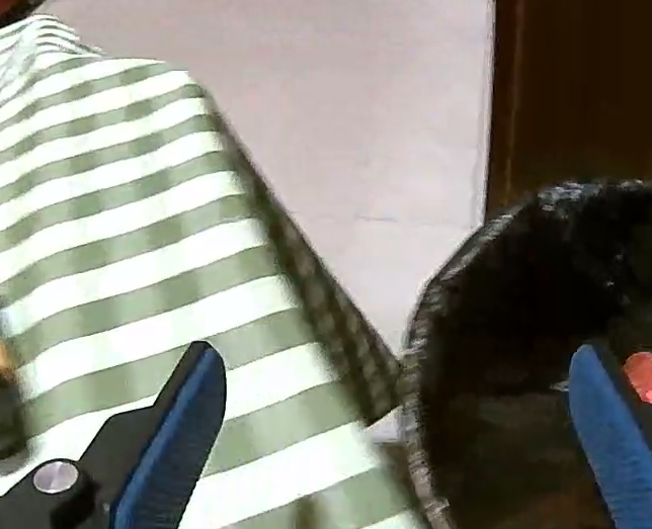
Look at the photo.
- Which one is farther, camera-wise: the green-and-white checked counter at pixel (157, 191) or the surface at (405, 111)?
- The surface at (405, 111)
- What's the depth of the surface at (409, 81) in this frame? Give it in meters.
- 1.27 meters
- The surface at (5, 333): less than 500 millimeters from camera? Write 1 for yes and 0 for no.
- 1
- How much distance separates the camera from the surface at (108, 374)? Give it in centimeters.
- 18 centimeters
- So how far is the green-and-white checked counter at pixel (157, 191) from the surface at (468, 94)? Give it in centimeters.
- 109 centimeters
